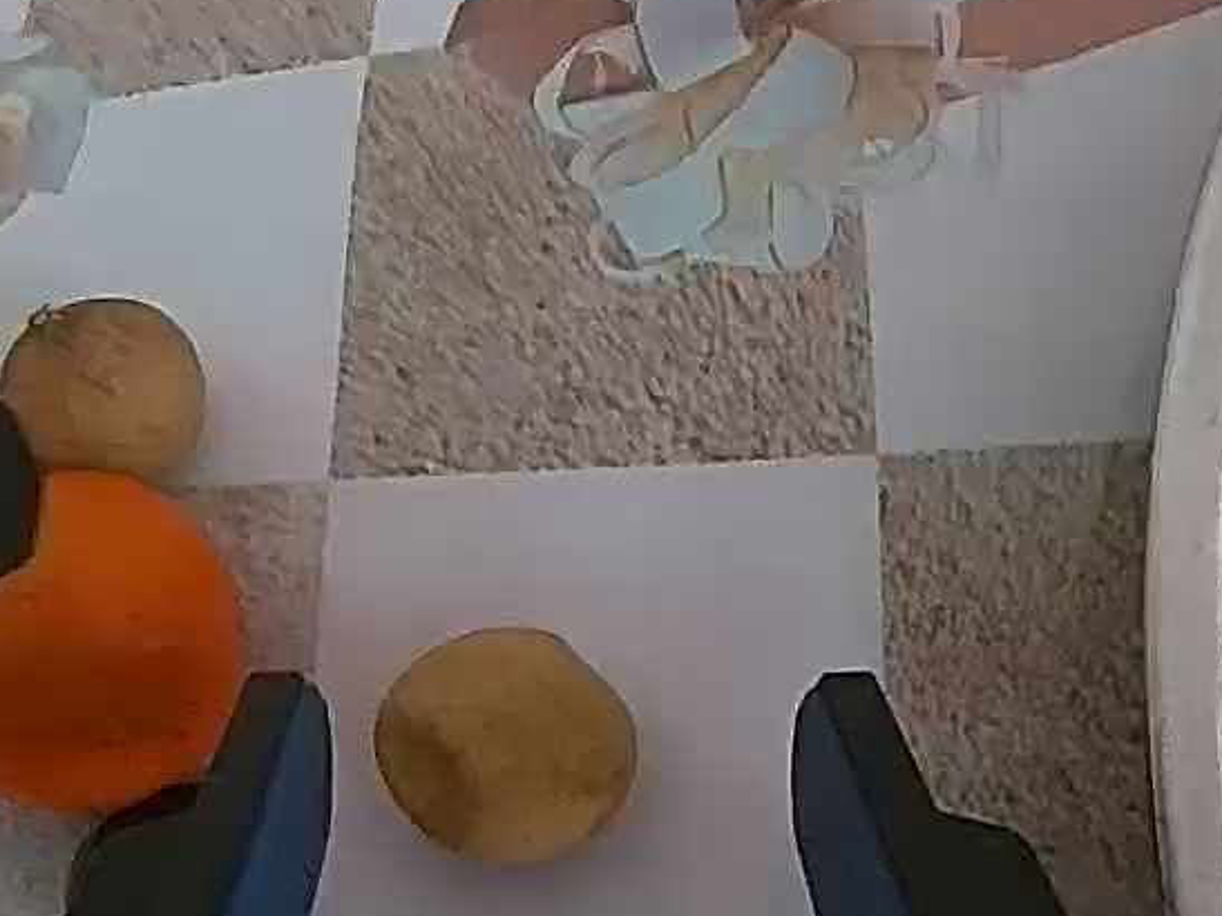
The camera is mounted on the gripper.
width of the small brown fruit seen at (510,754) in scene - 0.025 m
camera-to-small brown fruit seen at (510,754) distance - 0.129 m
